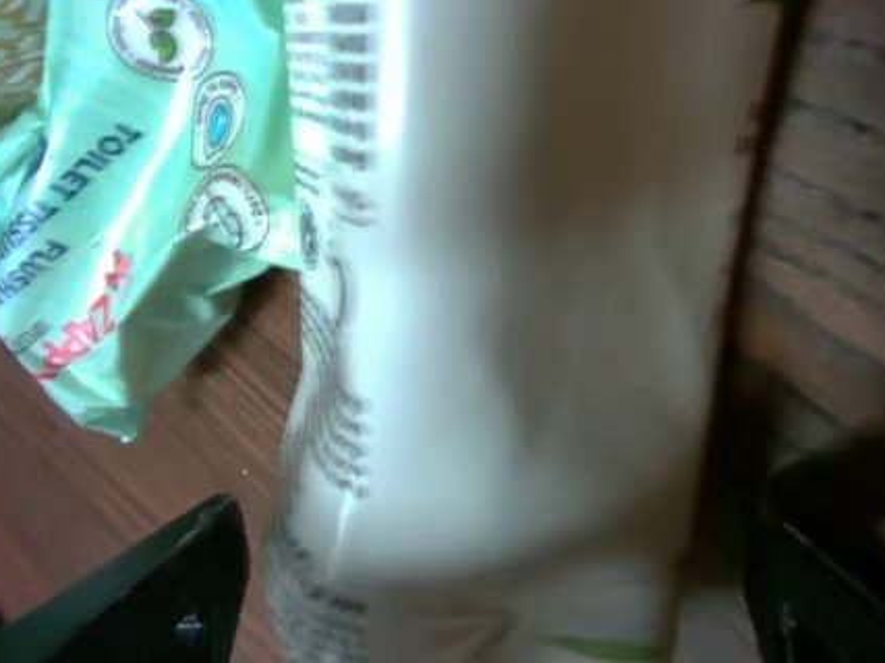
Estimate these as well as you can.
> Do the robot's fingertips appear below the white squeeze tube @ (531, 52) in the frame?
Yes.
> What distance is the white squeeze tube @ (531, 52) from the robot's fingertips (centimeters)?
Approx. 6.6 centimeters.
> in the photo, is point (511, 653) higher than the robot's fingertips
No.
